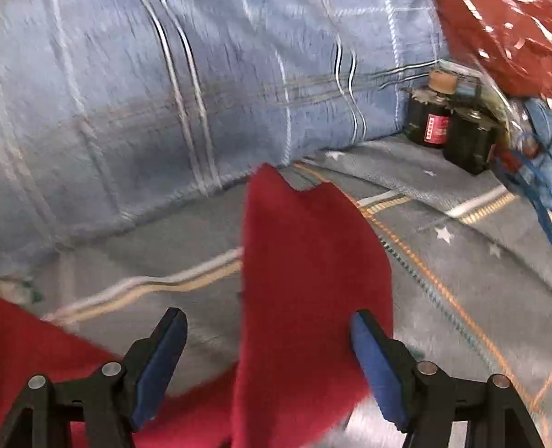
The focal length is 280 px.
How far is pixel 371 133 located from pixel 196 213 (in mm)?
185

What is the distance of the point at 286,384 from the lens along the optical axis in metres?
0.110

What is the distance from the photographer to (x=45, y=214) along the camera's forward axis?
0.176m

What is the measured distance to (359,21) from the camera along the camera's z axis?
0.653ft

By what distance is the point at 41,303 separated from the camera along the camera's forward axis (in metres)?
0.166

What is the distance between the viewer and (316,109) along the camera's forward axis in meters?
0.223

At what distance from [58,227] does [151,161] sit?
0.338ft

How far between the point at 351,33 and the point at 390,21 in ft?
0.184

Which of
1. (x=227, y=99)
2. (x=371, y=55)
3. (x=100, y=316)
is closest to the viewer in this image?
(x=100, y=316)

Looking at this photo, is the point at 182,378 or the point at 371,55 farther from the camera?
the point at 371,55

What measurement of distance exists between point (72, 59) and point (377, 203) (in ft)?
0.806

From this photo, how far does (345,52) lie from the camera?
0.686 ft

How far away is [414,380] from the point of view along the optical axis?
0.216ft

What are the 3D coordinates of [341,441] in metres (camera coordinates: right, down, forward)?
(0.031, 0.099, 0.098)

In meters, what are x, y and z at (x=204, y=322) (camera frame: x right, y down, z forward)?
(-0.040, 0.055, 0.149)

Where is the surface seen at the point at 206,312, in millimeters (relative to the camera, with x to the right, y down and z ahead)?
(-39, 51, 153)

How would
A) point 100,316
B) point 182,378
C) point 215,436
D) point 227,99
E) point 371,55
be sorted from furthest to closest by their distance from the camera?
point 371,55 → point 227,99 → point 100,316 → point 182,378 → point 215,436

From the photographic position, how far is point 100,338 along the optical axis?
0.474ft

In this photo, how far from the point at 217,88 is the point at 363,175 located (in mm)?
134

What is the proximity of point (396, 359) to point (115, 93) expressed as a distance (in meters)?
0.212

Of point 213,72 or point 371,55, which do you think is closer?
point 213,72

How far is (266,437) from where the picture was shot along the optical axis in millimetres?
94
